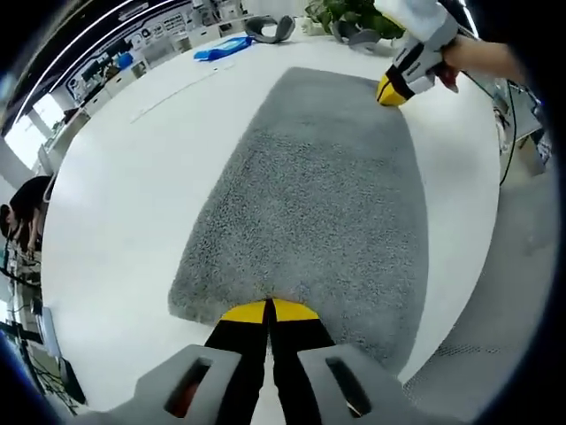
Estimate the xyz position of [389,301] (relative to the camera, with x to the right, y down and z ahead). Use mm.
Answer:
(77, 59, 102)

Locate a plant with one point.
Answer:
(340, 14)

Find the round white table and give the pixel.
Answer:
[115,203]

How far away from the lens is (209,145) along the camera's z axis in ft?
0.65

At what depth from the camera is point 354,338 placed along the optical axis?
9.5 centimetres

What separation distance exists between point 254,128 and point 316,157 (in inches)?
3.15

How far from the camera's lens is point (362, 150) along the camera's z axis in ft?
0.52

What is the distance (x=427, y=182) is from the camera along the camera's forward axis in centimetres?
15.0

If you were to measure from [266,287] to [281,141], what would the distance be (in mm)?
135

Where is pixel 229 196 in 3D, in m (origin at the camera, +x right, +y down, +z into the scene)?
(-0.040, -0.016, 0.153)

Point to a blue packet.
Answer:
(221, 48)

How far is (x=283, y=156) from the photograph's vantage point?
0.17 meters

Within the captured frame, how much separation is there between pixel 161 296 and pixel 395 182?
231 mm

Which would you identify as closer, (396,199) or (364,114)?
(396,199)

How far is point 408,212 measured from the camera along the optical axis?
0.421ft

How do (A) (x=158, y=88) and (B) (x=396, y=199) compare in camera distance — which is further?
(A) (x=158, y=88)

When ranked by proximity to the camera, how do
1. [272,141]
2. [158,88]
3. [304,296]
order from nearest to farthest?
1. [304,296]
2. [272,141]
3. [158,88]

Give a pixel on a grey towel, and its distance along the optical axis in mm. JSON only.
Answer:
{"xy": [318, 195], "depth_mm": 145}

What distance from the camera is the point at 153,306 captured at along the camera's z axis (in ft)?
0.42

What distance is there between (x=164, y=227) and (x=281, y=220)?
4.56 inches

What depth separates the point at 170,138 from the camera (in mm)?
220

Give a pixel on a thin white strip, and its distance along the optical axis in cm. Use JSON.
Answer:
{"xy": [173, 94], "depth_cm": 29.9}
